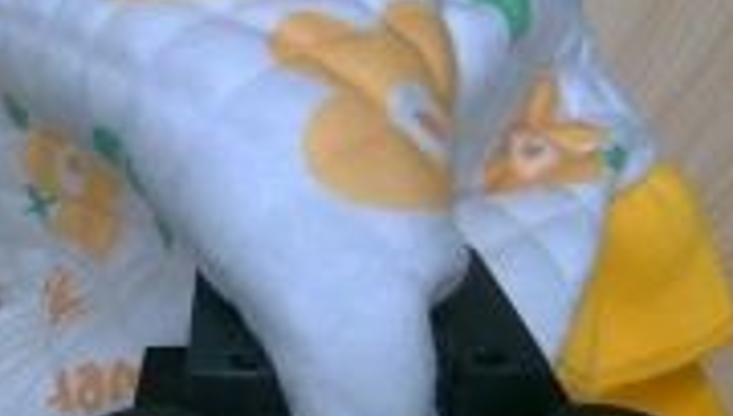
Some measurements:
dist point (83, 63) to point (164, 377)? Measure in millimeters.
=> About 34 mm, straight-line.
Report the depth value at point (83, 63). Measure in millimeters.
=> Around 91 mm.
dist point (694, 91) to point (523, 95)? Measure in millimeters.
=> Just about 237 mm.
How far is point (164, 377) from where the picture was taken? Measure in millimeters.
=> Around 87 mm.
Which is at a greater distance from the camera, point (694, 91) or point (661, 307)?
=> Point (694, 91) is further away.
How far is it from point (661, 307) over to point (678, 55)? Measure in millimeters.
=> Roughly 231 mm.
